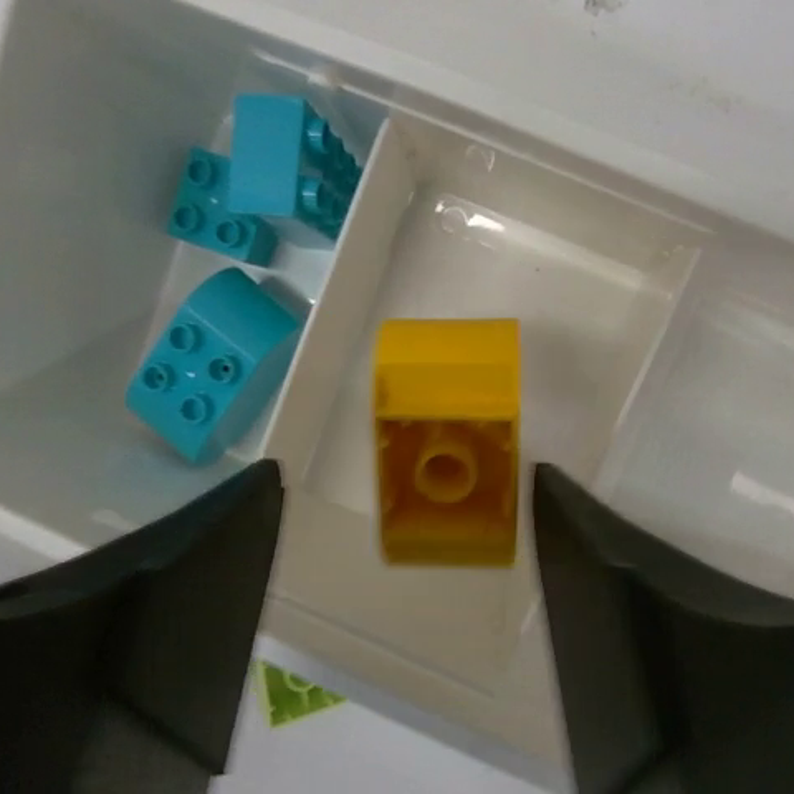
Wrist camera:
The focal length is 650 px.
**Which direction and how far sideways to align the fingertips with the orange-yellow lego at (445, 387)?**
Right 0.9 cm.

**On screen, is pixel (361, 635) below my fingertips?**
Yes.

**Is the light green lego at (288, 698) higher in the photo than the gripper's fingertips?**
No.

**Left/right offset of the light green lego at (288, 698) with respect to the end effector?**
Left 4.5 cm.

